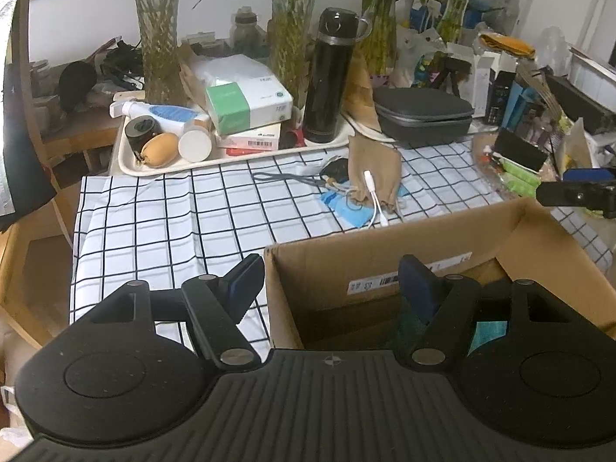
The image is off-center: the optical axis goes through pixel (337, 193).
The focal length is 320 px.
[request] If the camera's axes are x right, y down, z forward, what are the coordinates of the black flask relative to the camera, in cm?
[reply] [1.0, -24.6, 45.8]
